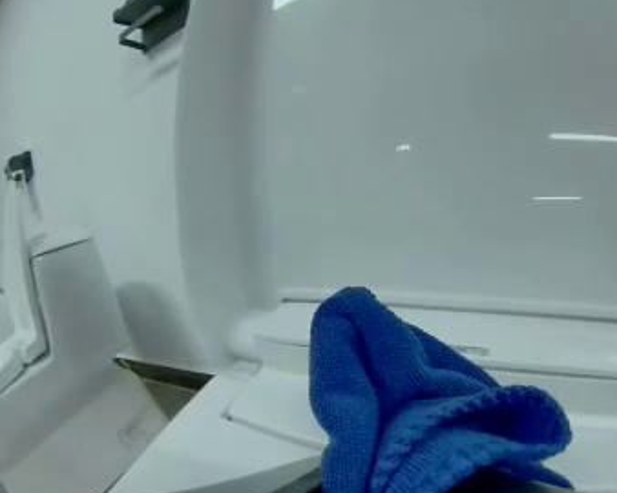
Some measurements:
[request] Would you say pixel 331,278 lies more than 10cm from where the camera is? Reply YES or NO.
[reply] YES
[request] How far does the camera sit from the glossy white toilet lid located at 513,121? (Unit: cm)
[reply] 13.0cm
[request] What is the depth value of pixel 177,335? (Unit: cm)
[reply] 85.7cm
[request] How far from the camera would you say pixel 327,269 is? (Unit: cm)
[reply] 19.8cm
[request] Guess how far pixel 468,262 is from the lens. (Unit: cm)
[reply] 14.6cm
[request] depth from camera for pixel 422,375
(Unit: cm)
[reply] 8.0cm
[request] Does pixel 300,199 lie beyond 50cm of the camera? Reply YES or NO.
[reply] NO
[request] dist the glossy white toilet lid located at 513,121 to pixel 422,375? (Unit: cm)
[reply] 15.0cm
